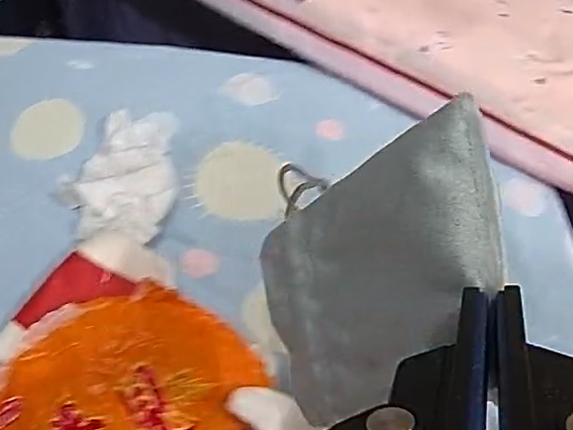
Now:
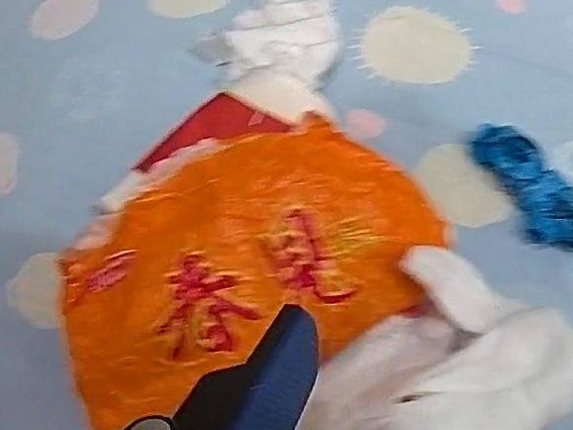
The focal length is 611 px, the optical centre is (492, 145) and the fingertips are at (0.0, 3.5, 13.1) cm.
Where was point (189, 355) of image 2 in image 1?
out of view
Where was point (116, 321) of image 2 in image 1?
out of view
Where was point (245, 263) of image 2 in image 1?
[107, 409]
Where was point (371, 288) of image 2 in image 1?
[206, 423]
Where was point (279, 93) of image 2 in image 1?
[122, 254]
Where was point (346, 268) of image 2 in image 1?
[185, 410]
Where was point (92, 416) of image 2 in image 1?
out of view
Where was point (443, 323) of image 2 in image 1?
out of view
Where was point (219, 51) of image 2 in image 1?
[73, 198]
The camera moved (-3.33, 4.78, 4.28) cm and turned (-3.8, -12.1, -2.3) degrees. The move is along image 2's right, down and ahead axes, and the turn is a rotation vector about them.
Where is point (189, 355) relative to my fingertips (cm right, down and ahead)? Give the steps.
Match in image 1: out of view, so can't triangulate
Depth: about 16.8 cm
Right of the camera: about -9.6 cm
Down from the camera: about 6.7 cm
Offset = (right, down, depth) - fingertips = (-9.6, 6.7, 16.8) - (0.0, 3.5, 13.1) = (-9.6, 3.2, 3.7) cm
Is that point where the fingertips would close? no
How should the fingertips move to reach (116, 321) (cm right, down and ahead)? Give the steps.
Match in image 1: out of view, so can't triangulate
Depth: about 16.5 cm
Right of the camera: about -12.2 cm
Down from the camera: about 5.7 cm
Offset = (right, down, depth) - fingertips = (-12.2, 5.7, 16.5) - (0.0, 3.5, 13.1) = (-12.2, 2.2, 3.4) cm
Is that point where the fingertips would close? no
